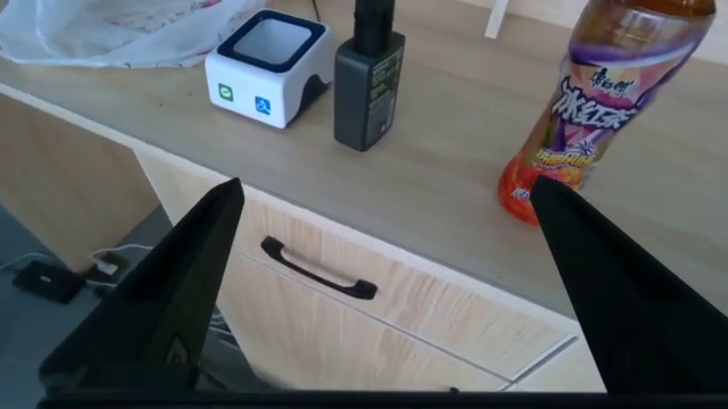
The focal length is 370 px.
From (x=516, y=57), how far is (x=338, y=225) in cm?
37.1

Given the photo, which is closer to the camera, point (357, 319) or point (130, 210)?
point (357, 319)

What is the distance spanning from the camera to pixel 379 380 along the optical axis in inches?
25.52

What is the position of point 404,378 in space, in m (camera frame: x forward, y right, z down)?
(0.576, 0.062, 0.265)

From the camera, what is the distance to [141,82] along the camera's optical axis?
44.5 centimetres

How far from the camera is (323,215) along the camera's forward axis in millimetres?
334

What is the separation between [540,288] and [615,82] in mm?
162

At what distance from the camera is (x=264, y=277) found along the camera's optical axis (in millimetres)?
526

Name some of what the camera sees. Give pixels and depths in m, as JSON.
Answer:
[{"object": "bottle", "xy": [597, 108], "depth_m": 0.235}]

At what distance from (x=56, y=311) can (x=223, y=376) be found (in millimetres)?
631

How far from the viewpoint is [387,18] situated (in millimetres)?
292

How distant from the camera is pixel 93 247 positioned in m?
1.301

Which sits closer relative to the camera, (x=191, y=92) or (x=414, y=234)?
(x=414, y=234)

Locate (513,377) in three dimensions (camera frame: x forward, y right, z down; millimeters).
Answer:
(413, 165, 189)

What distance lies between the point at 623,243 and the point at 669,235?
0.335 meters

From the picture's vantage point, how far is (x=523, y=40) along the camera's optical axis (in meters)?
0.545

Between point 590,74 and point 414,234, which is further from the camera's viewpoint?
point 414,234

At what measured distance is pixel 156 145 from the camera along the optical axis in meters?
0.381
